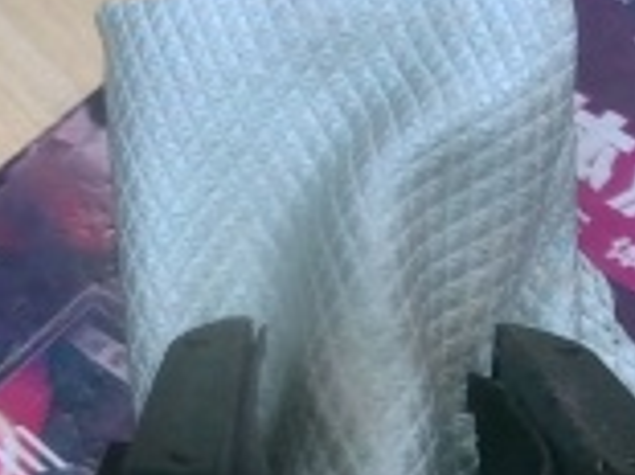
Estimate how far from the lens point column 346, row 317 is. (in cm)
Approximately 9.2 cm.
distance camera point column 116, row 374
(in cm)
Approximately 11.2 cm.
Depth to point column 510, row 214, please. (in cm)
Approximately 10.0 cm.
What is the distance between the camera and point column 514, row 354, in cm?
Approximately 9.0 cm.
